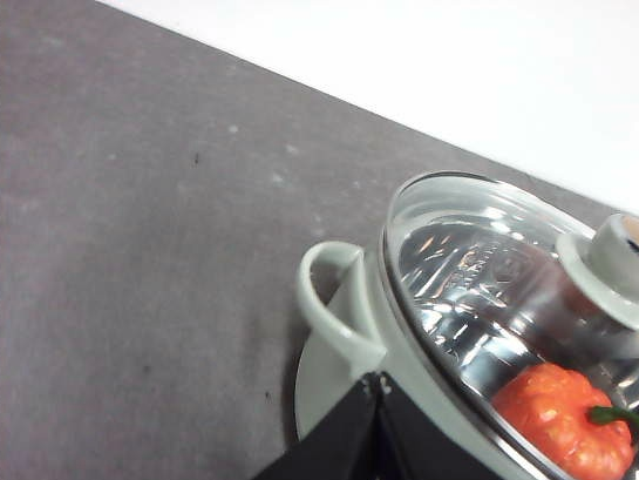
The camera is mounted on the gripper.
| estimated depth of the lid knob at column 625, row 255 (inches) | 9.9 |
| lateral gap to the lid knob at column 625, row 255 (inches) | right: 4.6 |
